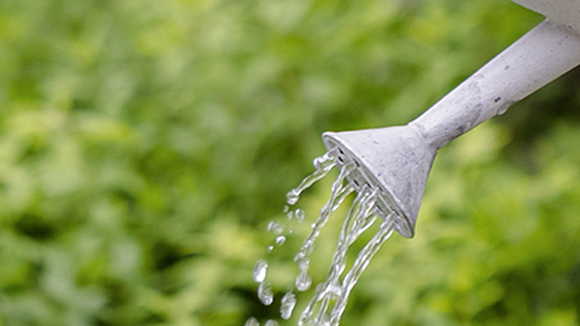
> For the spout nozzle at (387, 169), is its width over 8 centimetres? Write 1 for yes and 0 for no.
0
